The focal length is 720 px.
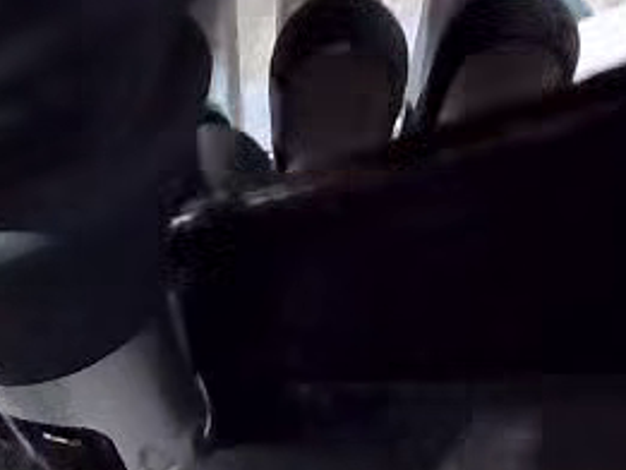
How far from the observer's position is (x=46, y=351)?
7.9 centimetres

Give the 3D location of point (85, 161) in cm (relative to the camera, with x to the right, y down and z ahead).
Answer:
(-2.0, -0.7, 6.3)

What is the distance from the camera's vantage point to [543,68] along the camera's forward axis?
109 millimetres

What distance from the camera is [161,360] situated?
0.093 m

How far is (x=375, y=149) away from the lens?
110mm

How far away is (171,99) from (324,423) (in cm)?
7.0

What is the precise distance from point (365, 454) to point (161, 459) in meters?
0.033

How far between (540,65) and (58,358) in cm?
7.7

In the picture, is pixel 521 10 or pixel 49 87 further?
pixel 521 10

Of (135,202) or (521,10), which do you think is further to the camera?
(521,10)

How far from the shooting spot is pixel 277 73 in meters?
0.134

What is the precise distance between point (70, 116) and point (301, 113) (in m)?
0.079

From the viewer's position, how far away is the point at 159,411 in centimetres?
9.9

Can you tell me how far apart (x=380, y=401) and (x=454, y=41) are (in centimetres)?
5.8

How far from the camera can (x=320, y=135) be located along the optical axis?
0.137 m

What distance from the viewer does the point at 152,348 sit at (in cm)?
9.0

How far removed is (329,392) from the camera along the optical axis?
0.403ft

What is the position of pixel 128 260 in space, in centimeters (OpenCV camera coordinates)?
(-2.0, 0.3, 7.6)

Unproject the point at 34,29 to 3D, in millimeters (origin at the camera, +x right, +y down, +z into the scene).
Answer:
(-21, -15, 53)

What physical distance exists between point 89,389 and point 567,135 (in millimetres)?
69

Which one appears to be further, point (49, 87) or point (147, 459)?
point (147, 459)
